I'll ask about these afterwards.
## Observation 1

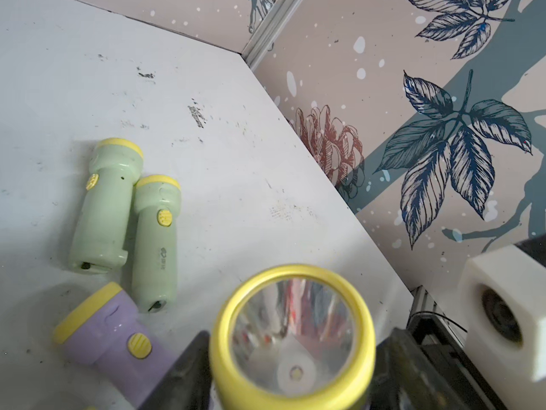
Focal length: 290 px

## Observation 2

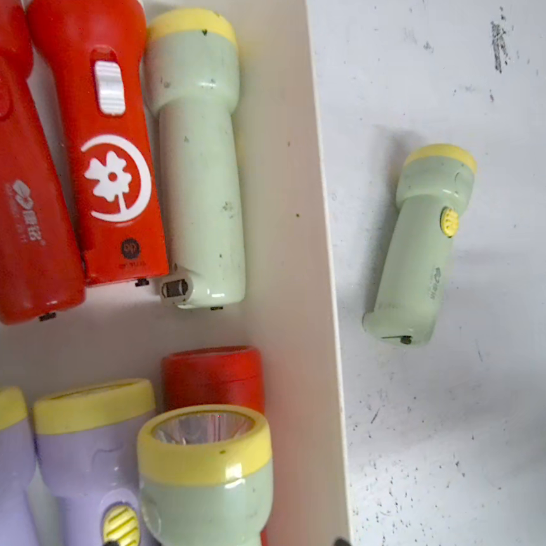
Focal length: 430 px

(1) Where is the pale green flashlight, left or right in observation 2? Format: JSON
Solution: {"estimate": "right"}
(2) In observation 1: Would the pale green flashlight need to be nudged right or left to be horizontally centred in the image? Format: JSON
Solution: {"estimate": "right"}
